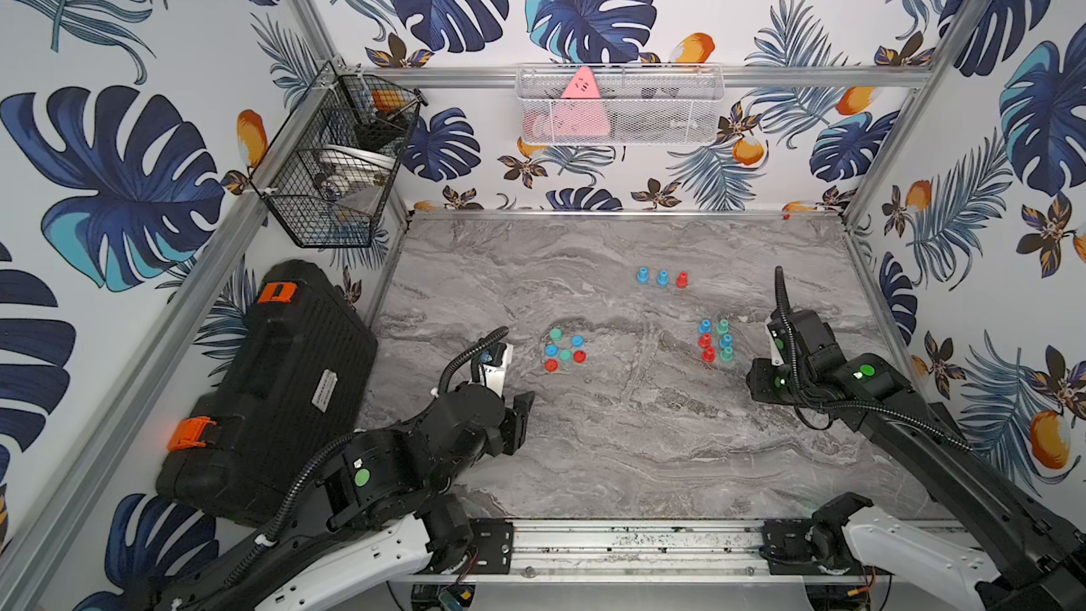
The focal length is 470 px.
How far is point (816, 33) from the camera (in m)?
0.90
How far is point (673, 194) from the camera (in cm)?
123.9
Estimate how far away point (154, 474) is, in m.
0.57
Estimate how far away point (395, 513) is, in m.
0.47
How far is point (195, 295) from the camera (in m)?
0.60
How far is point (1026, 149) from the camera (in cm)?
74.7
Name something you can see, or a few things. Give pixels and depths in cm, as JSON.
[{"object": "black wire basket", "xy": [330, 178], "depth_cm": 84.4}, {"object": "aluminium base rail", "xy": [546, 549], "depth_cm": 77.2}, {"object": "pink triangle card", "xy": [581, 110], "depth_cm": 93.0}, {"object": "black plastic tool case", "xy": [304, 362], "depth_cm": 74.2}]
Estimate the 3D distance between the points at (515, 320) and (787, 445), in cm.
59.8
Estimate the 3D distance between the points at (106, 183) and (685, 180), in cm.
103.4
